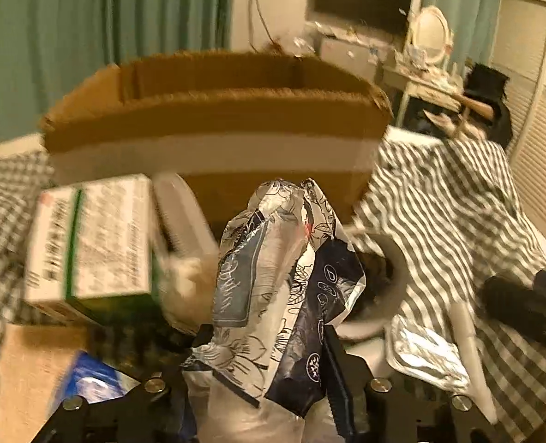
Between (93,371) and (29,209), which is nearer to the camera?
(93,371)

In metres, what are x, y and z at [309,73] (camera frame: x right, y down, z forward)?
(0.046, -0.186, 0.318)

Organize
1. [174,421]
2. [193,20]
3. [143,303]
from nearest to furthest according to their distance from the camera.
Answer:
[174,421]
[143,303]
[193,20]

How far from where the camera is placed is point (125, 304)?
14.2 centimetres

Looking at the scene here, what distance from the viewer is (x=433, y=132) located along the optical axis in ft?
4.75

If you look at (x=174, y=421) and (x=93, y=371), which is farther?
(x=93, y=371)

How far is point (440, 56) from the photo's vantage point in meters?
1.82

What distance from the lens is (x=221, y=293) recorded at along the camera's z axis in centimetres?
9.5

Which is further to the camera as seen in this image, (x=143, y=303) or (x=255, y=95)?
(x=255, y=95)

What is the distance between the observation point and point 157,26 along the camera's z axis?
60.70 inches

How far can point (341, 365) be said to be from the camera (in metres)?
0.09

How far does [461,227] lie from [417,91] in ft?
5.78

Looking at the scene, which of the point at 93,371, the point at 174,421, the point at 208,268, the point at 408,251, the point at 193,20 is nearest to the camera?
the point at 174,421

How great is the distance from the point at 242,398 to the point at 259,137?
0.18m

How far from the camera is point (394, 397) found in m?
0.07

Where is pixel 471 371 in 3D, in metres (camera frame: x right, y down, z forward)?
(0.166, 0.116, 0.168)

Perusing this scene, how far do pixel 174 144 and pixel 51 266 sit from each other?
0.390 ft

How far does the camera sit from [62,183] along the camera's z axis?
17.5 cm

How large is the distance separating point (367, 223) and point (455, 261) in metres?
0.11

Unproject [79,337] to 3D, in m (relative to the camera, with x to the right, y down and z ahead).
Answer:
(-0.131, 0.073, 0.146)

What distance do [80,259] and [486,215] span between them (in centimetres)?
41.7

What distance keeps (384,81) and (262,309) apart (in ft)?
6.84

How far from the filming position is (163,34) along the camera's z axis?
1591mm
